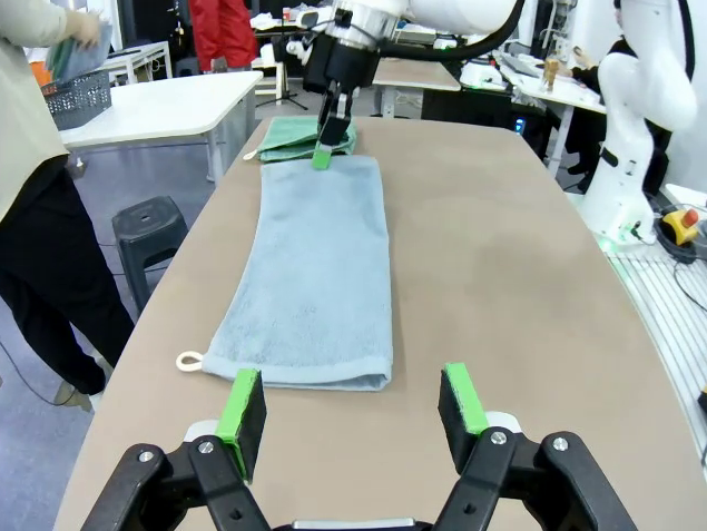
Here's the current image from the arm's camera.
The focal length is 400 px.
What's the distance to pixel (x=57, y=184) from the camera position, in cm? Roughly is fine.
~61 cm.
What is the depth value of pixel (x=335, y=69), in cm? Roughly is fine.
~46 cm.
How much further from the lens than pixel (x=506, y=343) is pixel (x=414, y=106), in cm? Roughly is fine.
~279 cm.
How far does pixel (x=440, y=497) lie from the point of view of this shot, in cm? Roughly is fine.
~27 cm.
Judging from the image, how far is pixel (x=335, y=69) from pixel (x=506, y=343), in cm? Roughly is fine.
~37 cm.
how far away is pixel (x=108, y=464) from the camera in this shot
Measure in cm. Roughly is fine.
~27 cm.
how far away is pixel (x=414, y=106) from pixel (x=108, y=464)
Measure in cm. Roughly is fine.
~335 cm.
